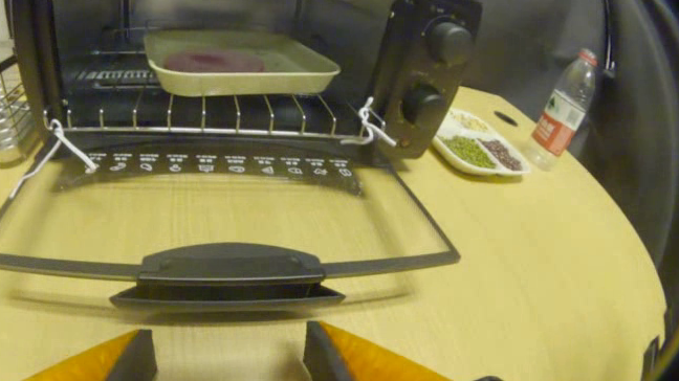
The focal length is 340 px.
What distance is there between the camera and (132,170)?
0.723 feet

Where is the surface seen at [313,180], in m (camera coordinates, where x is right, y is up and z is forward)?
(-0.022, 0.010, 0.285)

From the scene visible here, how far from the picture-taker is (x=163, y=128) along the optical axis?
225 mm

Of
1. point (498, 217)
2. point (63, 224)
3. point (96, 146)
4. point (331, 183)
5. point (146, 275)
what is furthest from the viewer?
point (498, 217)

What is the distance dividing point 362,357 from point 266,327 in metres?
0.075

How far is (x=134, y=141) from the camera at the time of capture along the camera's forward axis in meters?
0.223

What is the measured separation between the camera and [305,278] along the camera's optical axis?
0.157 meters

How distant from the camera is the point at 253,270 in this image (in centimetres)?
15.1

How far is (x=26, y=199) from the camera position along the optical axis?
172 mm

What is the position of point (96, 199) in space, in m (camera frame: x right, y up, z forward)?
(-0.176, -0.008, 0.198)

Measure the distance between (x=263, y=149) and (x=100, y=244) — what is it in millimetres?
157

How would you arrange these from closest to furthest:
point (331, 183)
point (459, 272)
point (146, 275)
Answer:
1. point (146, 275)
2. point (459, 272)
3. point (331, 183)

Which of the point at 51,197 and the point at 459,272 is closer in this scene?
the point at 51,197

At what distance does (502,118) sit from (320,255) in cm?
57.3

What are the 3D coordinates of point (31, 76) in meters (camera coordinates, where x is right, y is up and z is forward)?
(-0.213, 0.100, 0.153)

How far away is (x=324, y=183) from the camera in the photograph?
11.37 inches

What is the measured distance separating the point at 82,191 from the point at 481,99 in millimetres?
743

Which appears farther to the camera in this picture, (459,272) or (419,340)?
(459,272)

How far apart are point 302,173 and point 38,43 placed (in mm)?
244

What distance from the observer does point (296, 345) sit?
16.9cm

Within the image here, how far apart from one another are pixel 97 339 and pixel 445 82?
32.4cm

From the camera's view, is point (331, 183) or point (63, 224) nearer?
point (63, 224)

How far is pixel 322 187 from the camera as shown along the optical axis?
28.5 centimetres
